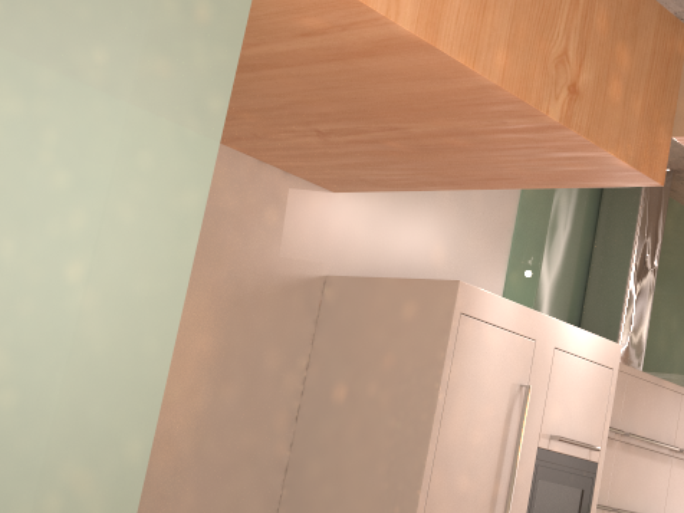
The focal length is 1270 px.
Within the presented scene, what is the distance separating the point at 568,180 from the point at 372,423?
1.24 meters

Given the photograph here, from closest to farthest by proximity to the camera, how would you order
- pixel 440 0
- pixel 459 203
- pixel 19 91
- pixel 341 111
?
pixel 19 91
pixel 440 0
pixel 341 111
pixel 459 203

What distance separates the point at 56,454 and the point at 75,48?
0.81m

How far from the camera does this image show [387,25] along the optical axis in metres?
3.28

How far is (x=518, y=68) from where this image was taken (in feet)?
11.9

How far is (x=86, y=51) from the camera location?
8.56 ft

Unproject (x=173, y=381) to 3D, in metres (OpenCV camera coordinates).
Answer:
(-0.62, 0.46, 4.75)

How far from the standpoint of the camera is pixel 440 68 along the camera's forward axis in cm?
352

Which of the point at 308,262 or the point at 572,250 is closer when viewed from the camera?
the point at 308,262

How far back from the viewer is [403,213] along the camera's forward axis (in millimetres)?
5619

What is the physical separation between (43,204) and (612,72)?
6.82 ft

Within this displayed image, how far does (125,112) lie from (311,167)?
231 cm

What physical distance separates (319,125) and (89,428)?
6.39ft

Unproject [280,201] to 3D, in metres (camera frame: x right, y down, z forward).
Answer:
(-0.24, -0.22, 5.11)

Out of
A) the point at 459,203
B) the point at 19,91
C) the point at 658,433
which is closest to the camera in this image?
the point at 19,91

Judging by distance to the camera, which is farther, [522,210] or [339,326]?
[522,210]

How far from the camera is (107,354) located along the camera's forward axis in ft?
8.71

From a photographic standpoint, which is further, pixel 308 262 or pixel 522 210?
pixel 522 210

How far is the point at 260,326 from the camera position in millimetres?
5044

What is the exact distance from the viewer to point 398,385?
4.85m

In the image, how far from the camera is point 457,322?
478 cm

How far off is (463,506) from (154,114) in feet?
8.49

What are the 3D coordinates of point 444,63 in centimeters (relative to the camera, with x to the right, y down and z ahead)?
(28, -53, 348)
